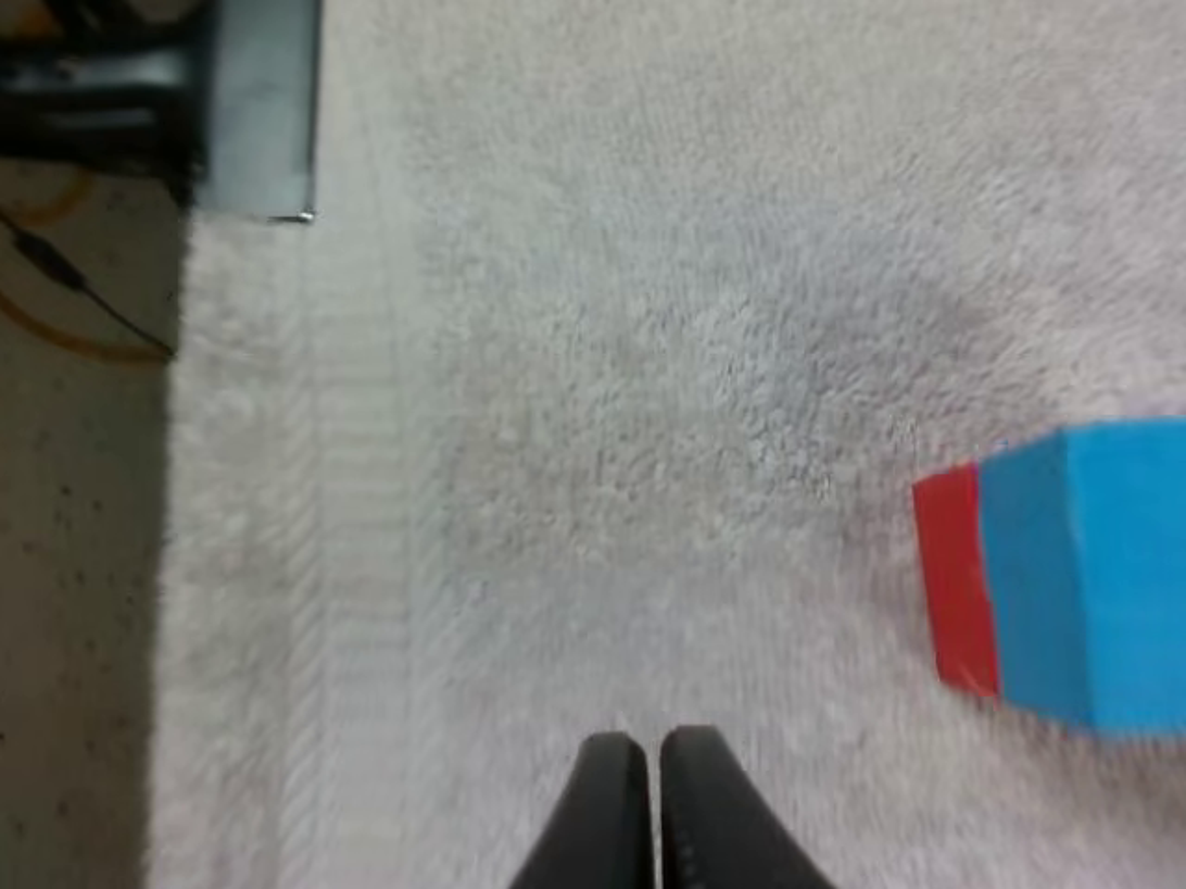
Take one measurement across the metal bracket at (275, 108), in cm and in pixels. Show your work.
Actual size ≈ 2.2 cm
Edges: (210, 106), (313, 110)
Size in pixels = √((313 − 210)² + (110 − 106)²) = 103 px
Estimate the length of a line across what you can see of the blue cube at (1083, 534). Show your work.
Actual size ≈ 3.9 cm
Edges: (1083, 428), (1083, 725)
Size in pixels = 725 − 428 = 297 px
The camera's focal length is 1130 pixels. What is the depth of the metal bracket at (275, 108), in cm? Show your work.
Depth = focal length × actual size / size in pixels = 1130 × 2.2 / 103 = 24.1 cm
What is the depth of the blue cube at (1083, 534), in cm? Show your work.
Depth = focal length × actual size / size in pixels = 1130 × 3.9 / 297 = 14.8 cm
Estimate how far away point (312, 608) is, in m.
0.23
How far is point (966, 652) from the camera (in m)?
0.20
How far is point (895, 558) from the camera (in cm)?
22.4
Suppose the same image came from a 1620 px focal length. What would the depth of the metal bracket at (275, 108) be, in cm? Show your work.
Depth = focal length × actual size / size in pixels = 1620 × 2.2 / 103 = 34.6 cm
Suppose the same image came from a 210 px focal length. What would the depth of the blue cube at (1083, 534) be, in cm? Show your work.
Depth = focal length × actual size / size in pixels = 210 × 3.9 / 297 = 2.8 cm
